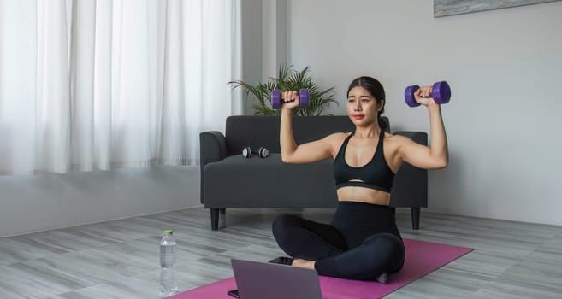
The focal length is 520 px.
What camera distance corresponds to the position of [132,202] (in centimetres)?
388

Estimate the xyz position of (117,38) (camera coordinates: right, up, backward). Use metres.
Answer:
(-1.14, 0.78, -3.64)

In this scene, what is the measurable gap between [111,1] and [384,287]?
2665mm

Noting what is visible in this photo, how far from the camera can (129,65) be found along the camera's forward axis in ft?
12.2

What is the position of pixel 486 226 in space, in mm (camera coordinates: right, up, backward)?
(1380, -520, -3500)

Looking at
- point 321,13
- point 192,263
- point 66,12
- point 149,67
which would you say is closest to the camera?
point 192,263

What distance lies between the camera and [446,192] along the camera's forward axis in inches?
159

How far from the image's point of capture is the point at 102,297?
195cm

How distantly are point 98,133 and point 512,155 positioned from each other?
2904 mm

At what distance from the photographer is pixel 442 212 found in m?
4.07

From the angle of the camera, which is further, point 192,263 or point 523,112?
point 523,112

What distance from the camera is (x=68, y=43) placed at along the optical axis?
3.28 m

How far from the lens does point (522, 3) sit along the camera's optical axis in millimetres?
3656

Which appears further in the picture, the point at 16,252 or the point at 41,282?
the point at 16,252

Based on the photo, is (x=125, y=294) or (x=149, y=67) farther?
(x=149, y=67)

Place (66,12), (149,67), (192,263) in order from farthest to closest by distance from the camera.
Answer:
1. (149,67)
2. (66,12)
3. (192,263)

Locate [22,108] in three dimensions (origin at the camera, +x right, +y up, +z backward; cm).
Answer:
(-153, 25, -308)

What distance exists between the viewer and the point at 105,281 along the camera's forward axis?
2.17 meters

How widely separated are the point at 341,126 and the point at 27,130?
2.14m

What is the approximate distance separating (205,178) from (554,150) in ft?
7.77

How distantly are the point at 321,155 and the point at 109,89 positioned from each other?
1833 mm

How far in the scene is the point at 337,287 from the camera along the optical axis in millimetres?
2029

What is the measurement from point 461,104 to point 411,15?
0.84 metres
